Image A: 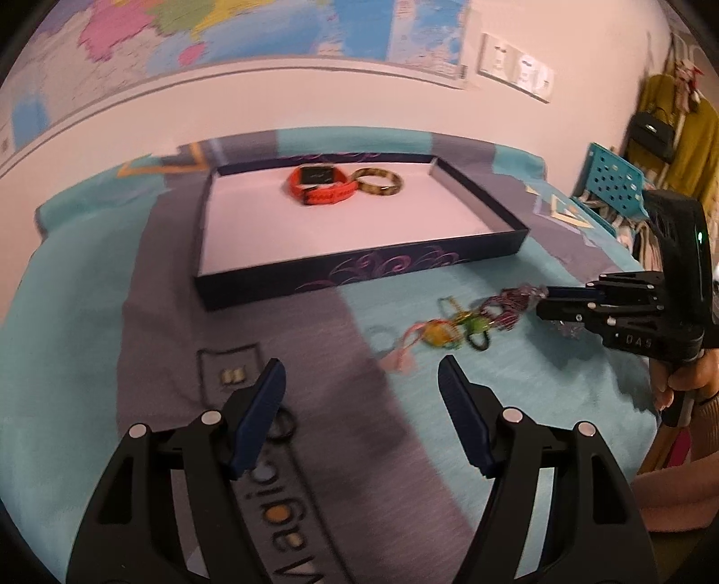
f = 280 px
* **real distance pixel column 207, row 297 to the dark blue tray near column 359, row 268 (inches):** 4
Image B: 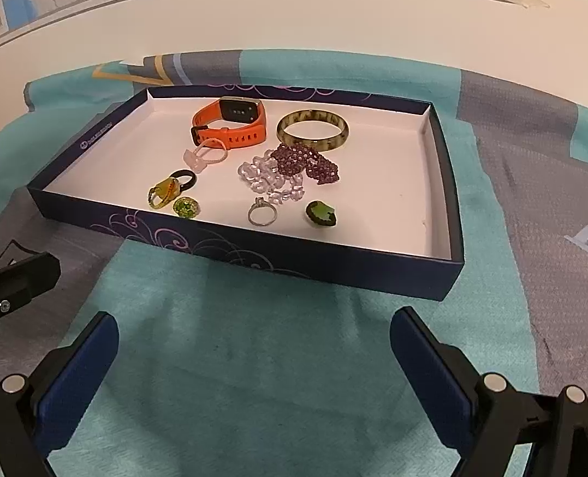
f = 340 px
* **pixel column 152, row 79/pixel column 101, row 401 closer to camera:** pixel column 101, row 401
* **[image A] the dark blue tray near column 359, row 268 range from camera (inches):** 8
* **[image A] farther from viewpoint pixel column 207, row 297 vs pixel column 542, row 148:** pixel column 542, row 148
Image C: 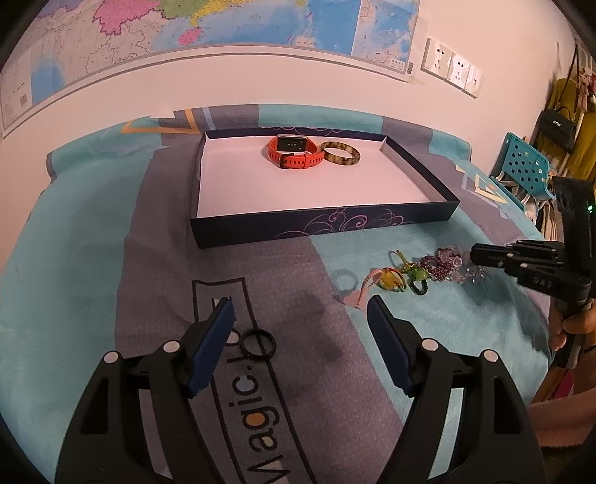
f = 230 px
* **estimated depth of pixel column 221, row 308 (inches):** 4
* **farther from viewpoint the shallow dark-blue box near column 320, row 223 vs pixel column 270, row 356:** shallow dark-blue box near column 320, row 223
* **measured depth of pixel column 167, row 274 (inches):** 6
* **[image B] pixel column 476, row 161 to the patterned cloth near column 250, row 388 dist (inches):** 10
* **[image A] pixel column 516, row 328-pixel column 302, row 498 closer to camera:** pixel column 302, row 498
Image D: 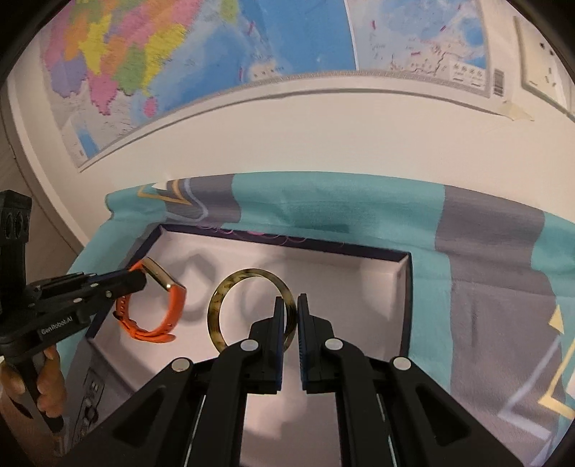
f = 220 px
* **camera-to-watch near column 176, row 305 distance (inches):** 6
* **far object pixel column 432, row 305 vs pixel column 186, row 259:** pixel column 186, row 259
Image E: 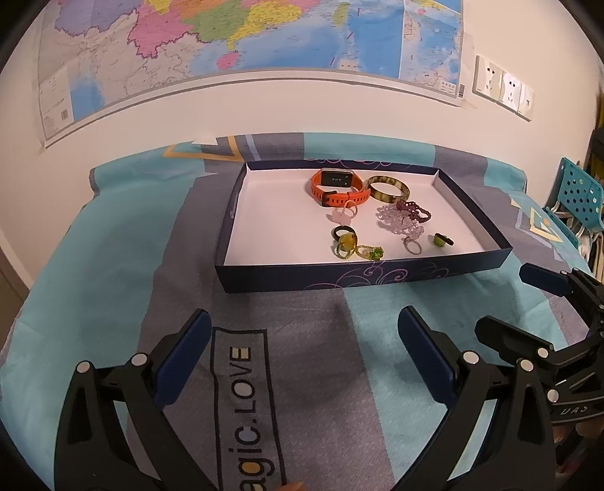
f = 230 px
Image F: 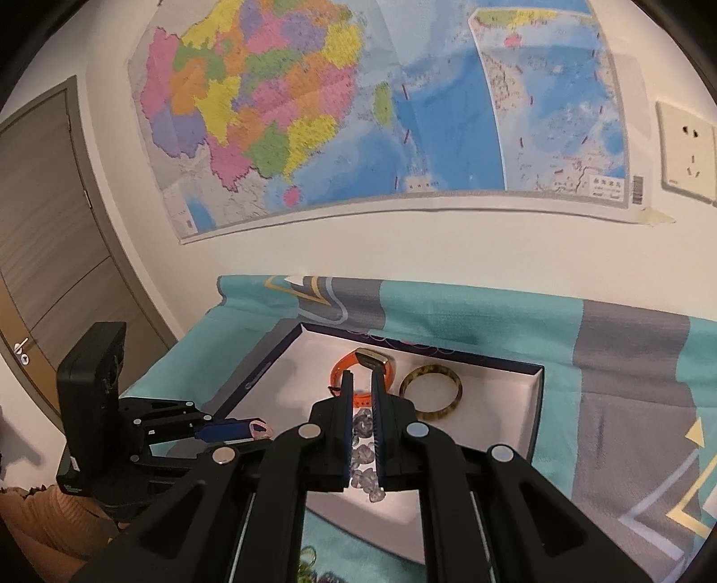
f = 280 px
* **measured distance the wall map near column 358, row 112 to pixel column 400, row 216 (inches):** 5
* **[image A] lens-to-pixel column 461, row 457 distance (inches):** 5
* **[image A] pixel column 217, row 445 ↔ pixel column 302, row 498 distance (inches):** 3
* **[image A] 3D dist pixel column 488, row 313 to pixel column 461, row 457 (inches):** 4
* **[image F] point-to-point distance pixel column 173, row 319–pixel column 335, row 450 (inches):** 61
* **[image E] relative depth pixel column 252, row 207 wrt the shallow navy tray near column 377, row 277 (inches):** 3
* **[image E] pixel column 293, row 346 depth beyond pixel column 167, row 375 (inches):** 3
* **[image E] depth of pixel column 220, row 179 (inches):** 12
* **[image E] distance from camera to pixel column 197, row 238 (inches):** 9
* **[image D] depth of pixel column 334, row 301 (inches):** 7
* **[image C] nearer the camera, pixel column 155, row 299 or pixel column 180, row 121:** pixel column 155, row 299
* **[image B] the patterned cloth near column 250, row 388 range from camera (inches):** 5
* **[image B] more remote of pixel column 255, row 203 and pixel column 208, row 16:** pixel column 208, row 16
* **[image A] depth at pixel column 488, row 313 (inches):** 8
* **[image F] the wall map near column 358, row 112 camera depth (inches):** 9
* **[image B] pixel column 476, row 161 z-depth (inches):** 10
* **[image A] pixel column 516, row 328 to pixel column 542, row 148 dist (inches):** 25
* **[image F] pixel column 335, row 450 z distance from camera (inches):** 3
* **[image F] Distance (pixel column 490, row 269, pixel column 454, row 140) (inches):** 6
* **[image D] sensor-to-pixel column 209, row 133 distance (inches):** 10
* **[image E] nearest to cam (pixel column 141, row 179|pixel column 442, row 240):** pixel column 442, row 240
